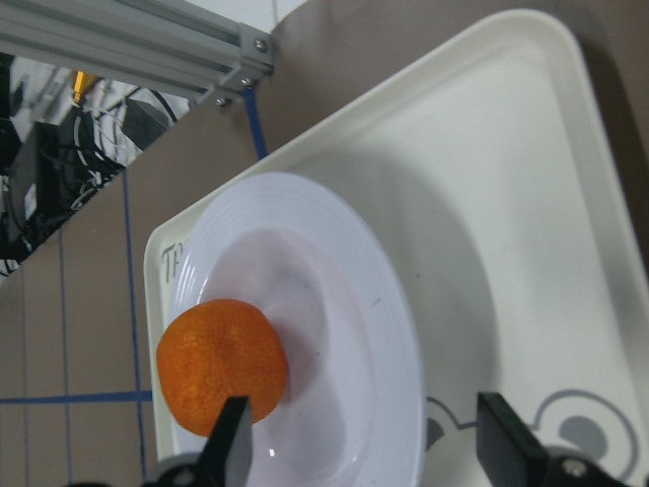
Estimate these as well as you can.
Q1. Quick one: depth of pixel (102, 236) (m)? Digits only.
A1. 0.551

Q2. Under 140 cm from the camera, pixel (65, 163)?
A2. Yes

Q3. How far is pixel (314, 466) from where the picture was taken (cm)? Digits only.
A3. 28.0

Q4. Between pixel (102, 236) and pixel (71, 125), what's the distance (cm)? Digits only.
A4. 31.6

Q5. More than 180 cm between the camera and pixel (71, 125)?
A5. No

